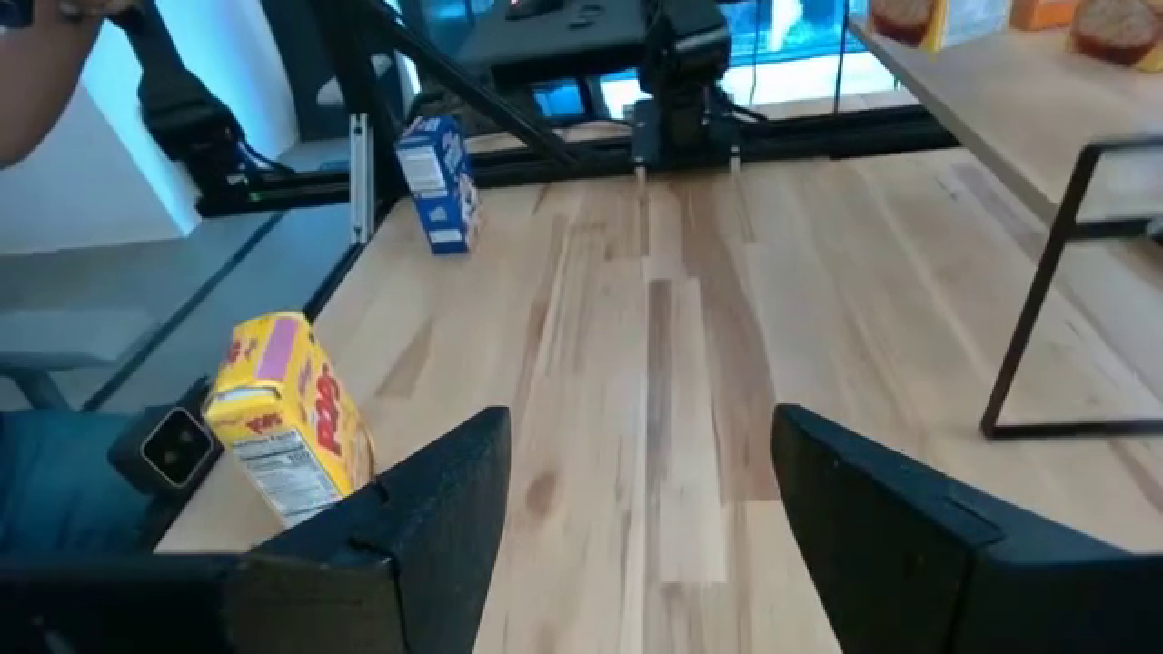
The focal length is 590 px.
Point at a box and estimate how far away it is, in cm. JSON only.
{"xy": [280, 415], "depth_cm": 29.6}
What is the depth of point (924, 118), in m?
0.674
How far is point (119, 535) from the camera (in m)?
0.676
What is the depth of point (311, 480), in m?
0.328
